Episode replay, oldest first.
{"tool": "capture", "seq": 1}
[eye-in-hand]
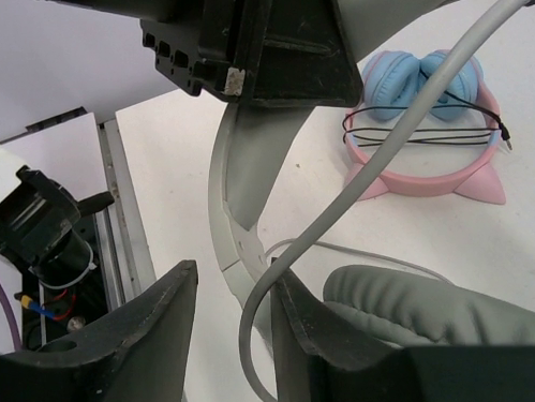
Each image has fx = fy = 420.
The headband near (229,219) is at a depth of 17.2 centimeters.
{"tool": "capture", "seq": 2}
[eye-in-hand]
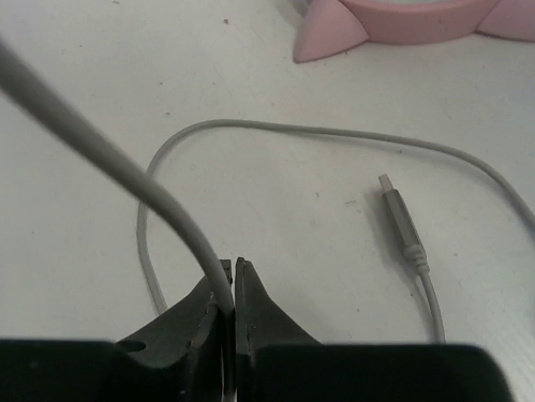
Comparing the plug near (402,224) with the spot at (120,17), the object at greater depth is the spot at (120,17).
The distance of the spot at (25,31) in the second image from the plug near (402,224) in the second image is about 37.8 centimeters.
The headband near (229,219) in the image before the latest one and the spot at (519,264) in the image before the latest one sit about 36.2 centimeters from each other.
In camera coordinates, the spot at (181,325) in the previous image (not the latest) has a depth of 11.8 centimeters.
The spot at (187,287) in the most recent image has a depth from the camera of 21.6 centimeters.
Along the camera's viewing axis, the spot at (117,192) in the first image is 56.8 centimeters out.
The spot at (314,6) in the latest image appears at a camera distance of 30.1 centimeters.
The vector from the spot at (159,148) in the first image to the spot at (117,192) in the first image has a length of 8.7 centimeters.
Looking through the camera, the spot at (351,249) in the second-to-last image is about 44.8 centimeters away.
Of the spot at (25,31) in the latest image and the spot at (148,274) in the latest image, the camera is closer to the spot at (148,274) in the latest image.
